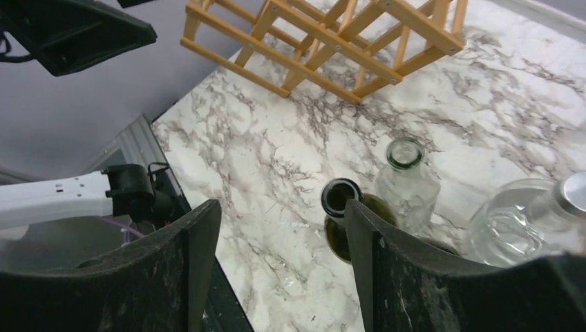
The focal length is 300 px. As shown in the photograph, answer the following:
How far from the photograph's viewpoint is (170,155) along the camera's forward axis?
68.6cm

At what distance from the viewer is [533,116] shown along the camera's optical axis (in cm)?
46.0

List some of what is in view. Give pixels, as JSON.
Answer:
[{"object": "silver cap", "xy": [575, 191]}, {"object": "dark bottle", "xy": [341, 196]}]

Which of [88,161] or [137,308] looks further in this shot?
[88,161]

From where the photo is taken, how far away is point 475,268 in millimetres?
63

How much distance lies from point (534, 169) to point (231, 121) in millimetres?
549

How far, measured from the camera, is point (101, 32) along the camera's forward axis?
8.74 inches

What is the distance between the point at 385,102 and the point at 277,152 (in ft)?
0.738

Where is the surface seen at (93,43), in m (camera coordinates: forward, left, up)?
(0.228, 0.154, 0.095)

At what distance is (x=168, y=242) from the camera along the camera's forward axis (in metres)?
0.091

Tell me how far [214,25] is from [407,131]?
1.203 ft

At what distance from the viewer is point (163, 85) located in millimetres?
749

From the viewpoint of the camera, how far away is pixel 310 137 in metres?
0.579

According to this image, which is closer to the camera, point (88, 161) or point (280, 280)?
point (280, 280)

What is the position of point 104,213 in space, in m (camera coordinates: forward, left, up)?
(0.497, 0.319, -0.076)

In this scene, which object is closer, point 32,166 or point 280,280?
point 280,280

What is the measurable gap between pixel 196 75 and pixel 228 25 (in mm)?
337

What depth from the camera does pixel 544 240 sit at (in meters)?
0.273
